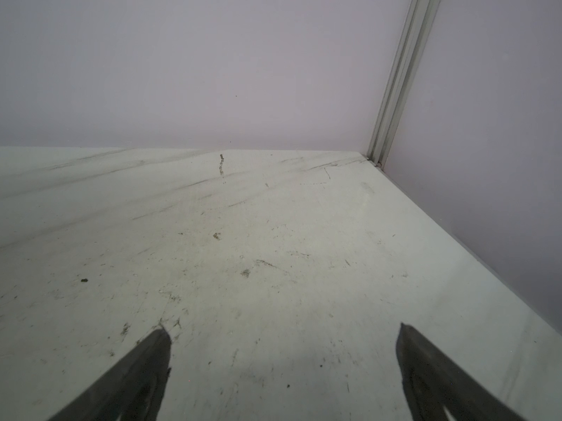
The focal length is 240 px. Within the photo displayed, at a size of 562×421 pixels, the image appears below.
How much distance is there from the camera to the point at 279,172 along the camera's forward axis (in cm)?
38.2

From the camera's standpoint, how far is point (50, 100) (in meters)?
0.35

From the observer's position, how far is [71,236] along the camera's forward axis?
228 mm

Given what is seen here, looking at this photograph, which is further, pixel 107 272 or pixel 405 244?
pixel 405 244

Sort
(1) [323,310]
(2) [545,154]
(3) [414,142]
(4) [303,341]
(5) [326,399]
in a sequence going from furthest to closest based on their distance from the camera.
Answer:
(3) [414,142] > (2) [545,154] > (1) [323,310] > (4) [303,341] > (5) [326,399]

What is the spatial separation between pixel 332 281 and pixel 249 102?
1.080ft

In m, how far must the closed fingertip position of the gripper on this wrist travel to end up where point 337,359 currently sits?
0.10

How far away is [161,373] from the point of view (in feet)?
0.30

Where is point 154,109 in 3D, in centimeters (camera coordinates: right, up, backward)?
(-21.3, 15.9, -39.1)

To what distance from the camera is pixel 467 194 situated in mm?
345

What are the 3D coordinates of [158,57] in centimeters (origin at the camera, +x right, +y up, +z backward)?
(-18.9, 22.1, -35.5)

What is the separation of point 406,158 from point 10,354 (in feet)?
1.78

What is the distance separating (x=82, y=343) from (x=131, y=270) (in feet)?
0.19

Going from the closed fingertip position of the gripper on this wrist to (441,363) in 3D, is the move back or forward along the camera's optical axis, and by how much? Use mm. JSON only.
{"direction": "back", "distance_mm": 23}

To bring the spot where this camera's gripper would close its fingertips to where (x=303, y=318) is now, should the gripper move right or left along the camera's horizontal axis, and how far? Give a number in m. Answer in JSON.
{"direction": "right", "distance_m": 0.019}

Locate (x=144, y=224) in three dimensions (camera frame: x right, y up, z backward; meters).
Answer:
(-0.146, -0.013, -0.253)

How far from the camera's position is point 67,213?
253mm

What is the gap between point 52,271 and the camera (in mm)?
197

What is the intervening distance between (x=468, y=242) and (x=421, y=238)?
0.12m

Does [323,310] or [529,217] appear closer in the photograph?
[323,310]

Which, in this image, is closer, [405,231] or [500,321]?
[500,321]

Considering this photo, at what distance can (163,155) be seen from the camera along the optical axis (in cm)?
38.2

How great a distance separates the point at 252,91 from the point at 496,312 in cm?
42.0

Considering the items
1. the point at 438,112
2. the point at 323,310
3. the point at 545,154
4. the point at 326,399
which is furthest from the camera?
the point at 438,112

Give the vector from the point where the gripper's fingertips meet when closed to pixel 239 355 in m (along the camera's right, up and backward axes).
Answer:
(-0.027, -0.044, -0.067)

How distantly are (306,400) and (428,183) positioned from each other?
38.7 cm

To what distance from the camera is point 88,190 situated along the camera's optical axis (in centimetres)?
28.8
